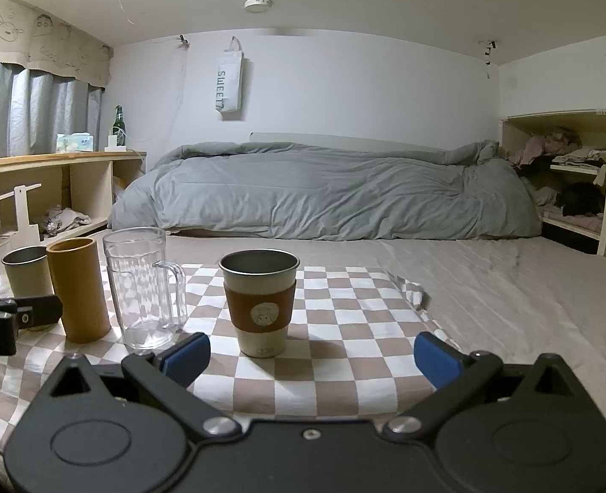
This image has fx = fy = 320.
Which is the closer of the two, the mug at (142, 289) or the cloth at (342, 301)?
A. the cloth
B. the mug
B. the mug
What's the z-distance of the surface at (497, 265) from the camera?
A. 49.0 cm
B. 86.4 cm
B. 86.4 cm
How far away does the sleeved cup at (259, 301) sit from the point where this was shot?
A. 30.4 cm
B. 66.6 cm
A. 30.4 cm
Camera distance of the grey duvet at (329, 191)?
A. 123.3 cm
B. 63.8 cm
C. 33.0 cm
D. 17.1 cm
A. 123.3 cm
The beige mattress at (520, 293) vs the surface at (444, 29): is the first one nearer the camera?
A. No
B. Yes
B. Yes
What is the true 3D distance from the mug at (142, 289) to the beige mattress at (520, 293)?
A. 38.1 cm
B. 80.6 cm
B. 80.6 cm
